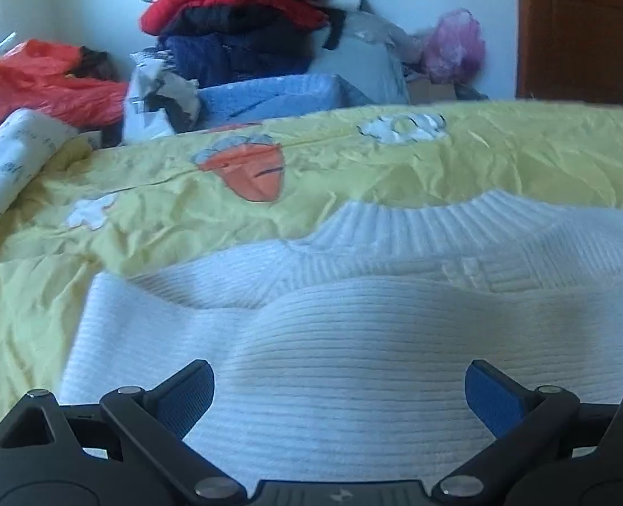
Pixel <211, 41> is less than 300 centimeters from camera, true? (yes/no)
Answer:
yes
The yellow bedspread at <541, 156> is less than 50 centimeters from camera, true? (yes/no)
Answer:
yes
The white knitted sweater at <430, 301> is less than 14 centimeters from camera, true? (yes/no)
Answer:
no
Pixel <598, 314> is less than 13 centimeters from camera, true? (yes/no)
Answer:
no
